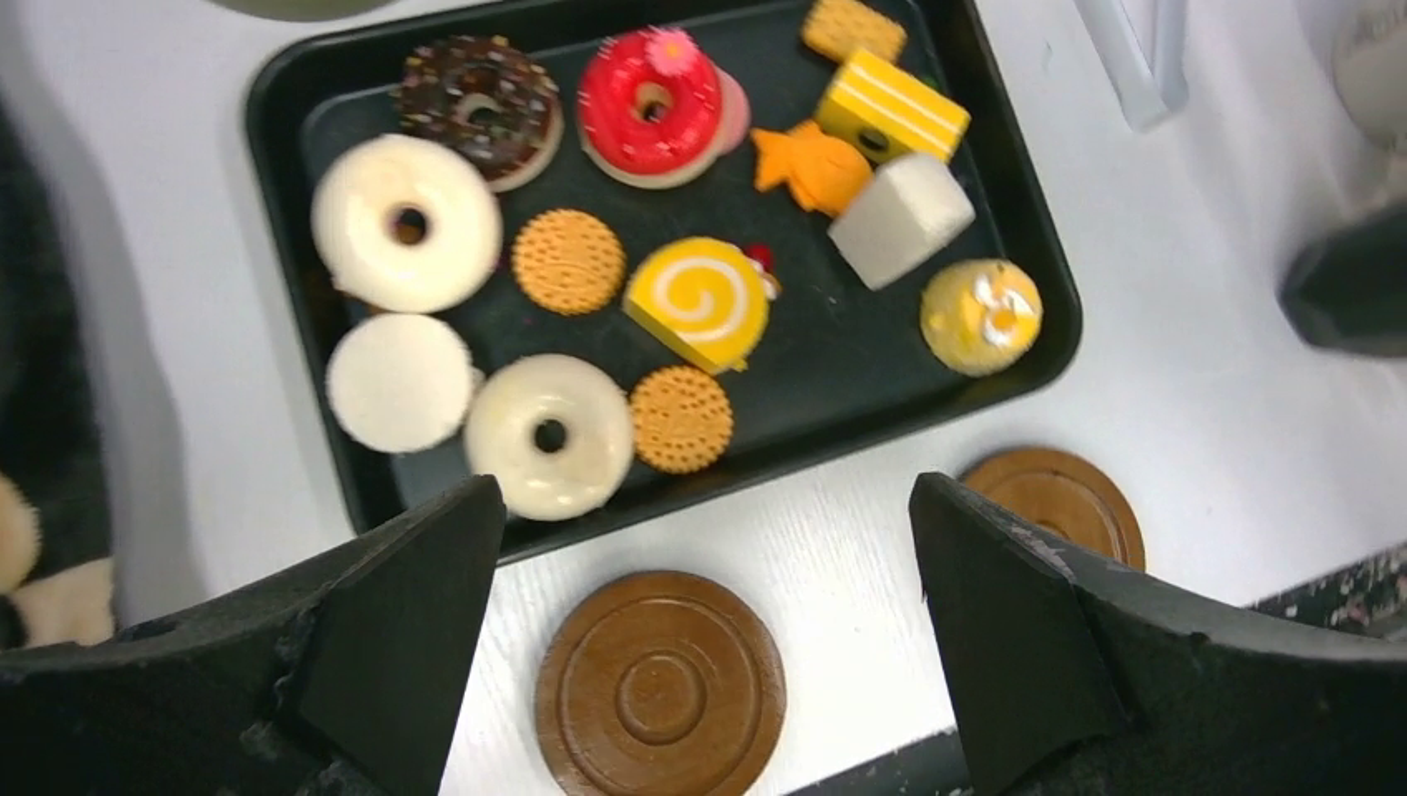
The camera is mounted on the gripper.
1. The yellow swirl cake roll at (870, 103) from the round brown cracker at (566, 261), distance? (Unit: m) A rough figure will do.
0.16 meters
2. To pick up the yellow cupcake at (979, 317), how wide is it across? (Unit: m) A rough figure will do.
0.05 meters
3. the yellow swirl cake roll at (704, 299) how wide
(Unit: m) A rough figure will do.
0.06 meters
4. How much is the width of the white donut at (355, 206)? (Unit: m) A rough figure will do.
0.07 meters
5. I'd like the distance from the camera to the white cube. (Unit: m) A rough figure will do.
0.29 meters
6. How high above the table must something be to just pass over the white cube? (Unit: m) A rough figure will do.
0.06 meters
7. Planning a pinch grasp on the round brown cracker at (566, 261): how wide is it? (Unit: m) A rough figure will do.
0.05 meters
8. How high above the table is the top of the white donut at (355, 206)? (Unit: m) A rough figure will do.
0.05 meters
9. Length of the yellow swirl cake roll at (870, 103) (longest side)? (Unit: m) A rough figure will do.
0.07 meters
